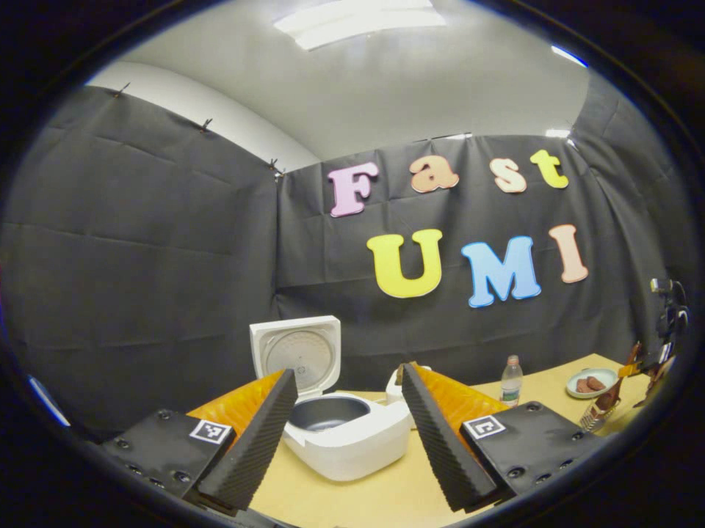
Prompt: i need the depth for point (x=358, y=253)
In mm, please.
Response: 1135 mm.

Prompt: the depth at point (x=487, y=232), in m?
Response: 0.948 m.

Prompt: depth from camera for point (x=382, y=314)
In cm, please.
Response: 102.8 cm.

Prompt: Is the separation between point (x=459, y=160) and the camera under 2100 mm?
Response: Yes.

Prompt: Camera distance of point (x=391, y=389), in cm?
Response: 58.3 cm.

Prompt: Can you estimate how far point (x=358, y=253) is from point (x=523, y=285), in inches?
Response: 31.9 in.

